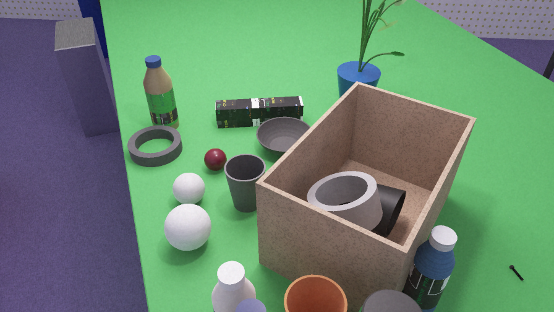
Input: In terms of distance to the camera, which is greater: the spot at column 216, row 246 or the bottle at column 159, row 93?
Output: the bottle at column 159, row 93
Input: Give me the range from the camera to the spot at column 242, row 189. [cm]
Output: approximately 68.3 centimeters
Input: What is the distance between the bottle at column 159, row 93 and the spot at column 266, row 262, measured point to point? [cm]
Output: approximately 41.0 centimeters
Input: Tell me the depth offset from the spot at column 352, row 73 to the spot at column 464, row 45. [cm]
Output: approximately 29.3 centimeters
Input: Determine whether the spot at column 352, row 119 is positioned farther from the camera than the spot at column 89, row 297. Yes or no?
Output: no
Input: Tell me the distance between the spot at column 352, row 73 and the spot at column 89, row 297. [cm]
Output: approximately 103.5 centimeters
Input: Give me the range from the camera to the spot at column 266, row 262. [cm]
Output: approximately 63.8 centimeters
